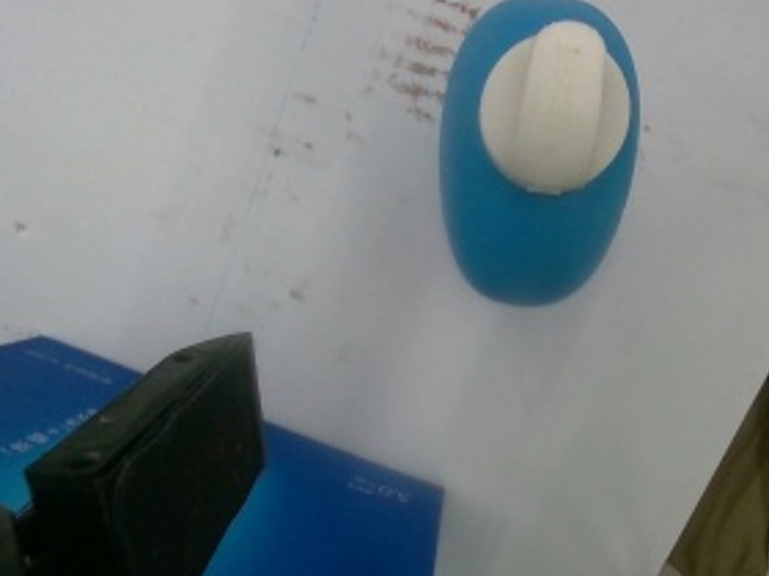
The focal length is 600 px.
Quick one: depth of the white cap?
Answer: Around 121 mm.
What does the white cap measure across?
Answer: Around 31 mm.
